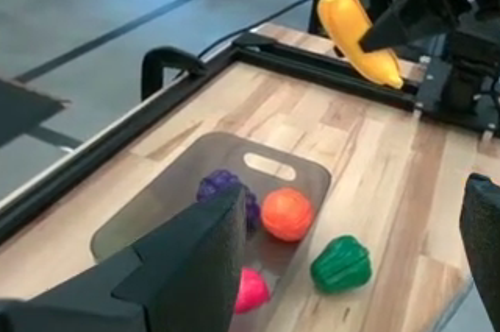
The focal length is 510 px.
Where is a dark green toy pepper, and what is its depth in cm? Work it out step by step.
Pixel: (341, 265)
Endpoints: (312, 272), (367, 256)
Apparent size = √((367 - 312)² + (272 - 256)²) = 57 px
Real size ≈ 5.2 cm
Depth = focal length × real size / apparent size = 510 × 5.2 / 57 = 46.5 cm
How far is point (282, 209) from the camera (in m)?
0.484
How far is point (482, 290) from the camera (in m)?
0.095
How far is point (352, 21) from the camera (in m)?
0.385
